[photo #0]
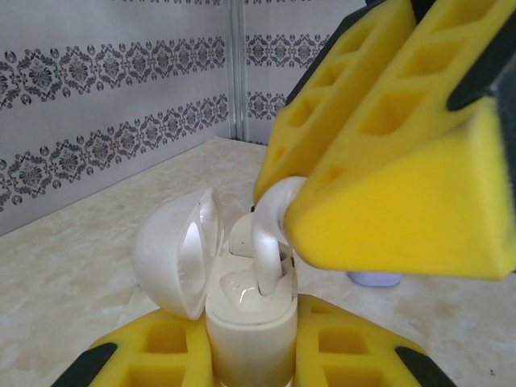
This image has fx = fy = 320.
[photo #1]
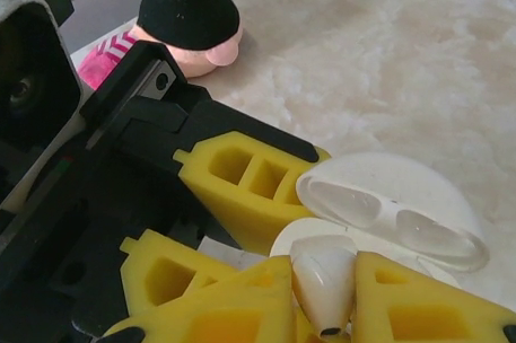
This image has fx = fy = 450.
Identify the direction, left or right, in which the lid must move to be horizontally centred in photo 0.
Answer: right
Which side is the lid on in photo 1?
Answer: right
